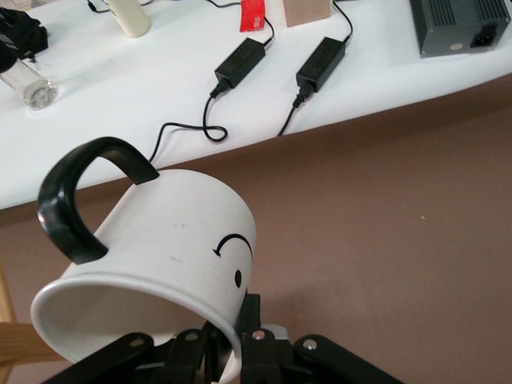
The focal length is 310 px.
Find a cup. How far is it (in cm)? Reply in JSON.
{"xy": [171, 272], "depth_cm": 11.8}
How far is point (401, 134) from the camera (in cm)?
49.4
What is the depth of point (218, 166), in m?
0.54
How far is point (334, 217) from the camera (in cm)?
45.8
